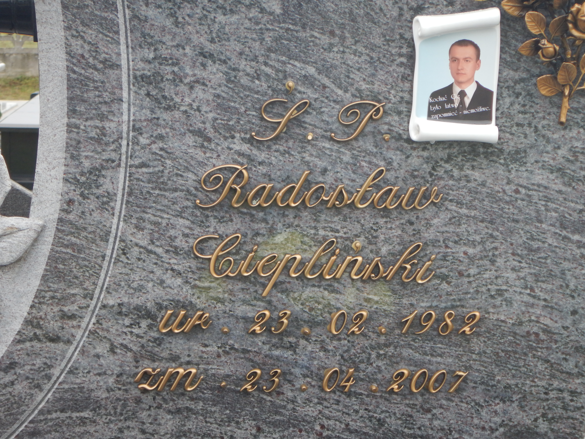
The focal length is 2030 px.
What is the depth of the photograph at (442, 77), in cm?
244.4
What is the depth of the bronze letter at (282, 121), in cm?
247.4
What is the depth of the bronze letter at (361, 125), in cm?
246.6
